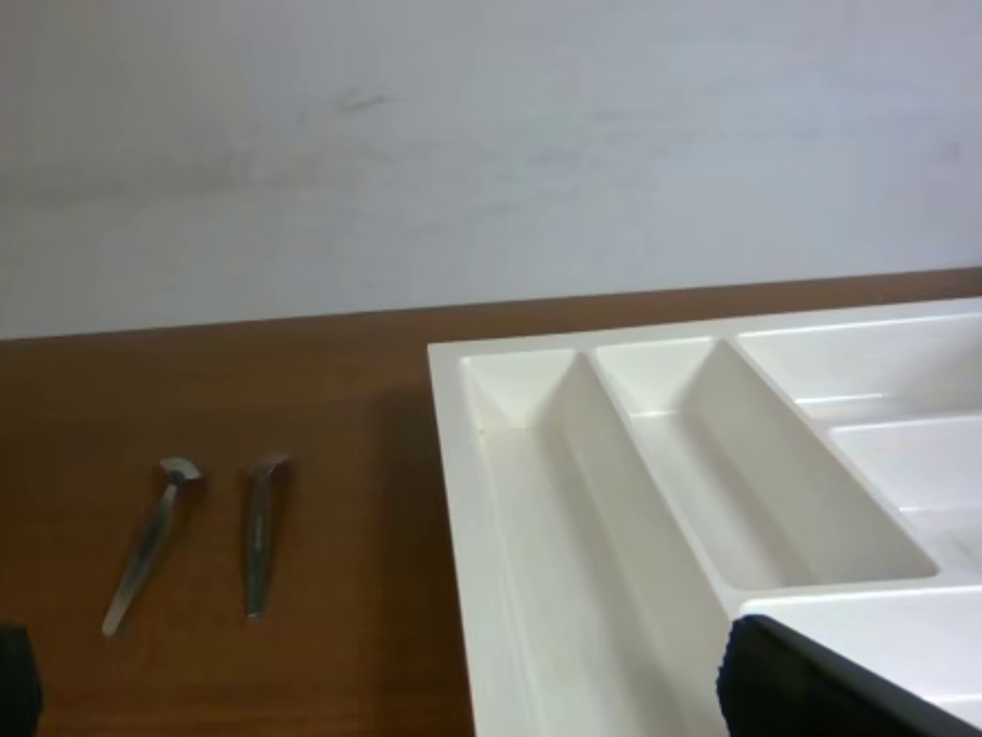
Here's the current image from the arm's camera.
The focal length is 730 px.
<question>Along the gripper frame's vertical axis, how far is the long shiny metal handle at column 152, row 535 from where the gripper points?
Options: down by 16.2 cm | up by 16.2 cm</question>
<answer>down by 16.2 cm</answer>
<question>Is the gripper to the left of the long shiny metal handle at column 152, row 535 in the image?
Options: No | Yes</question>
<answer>No</answer>
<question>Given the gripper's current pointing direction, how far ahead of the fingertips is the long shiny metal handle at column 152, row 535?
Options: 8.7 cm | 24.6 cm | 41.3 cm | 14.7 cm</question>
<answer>24.6 cm</answer>
